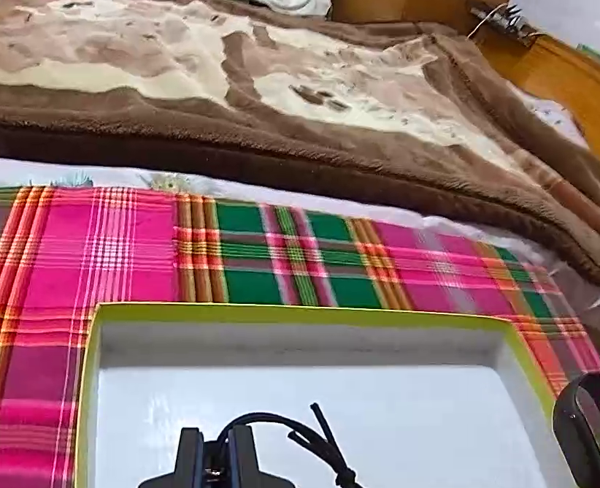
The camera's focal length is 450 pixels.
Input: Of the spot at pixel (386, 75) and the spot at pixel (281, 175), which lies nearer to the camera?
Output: The spot at pixel (281, 175).
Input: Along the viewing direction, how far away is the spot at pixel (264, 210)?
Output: 36.3 cm.
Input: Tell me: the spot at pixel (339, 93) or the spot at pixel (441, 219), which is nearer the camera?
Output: The spot at pixel (441, 219).
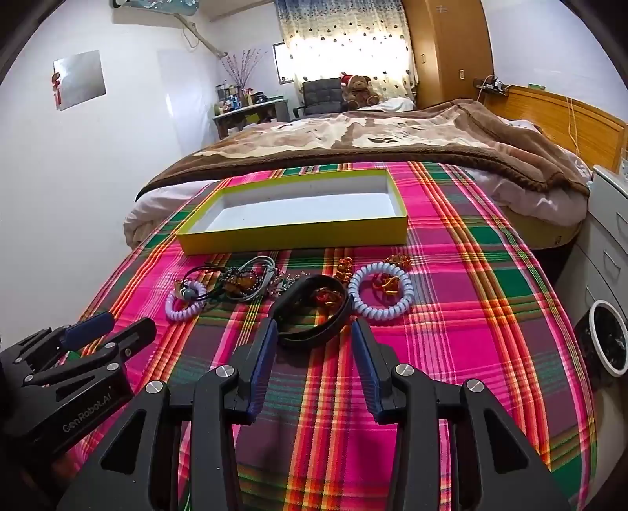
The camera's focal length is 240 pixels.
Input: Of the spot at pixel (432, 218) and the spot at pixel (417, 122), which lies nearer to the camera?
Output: The spot at pixel (432, 218).
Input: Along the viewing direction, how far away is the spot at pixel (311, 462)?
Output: 10.3 cm.
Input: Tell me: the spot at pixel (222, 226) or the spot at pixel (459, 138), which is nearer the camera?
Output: The spot at pixel (222, 226).
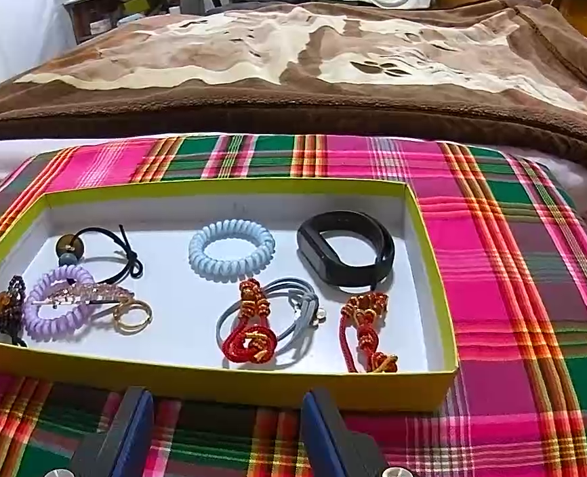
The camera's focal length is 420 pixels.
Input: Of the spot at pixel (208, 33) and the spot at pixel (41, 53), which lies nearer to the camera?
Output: The spot at pixel (208, 33).
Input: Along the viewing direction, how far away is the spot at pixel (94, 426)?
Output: 16.9 cm.
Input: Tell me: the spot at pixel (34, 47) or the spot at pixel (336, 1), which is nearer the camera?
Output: The spot at pixel (34, 47).
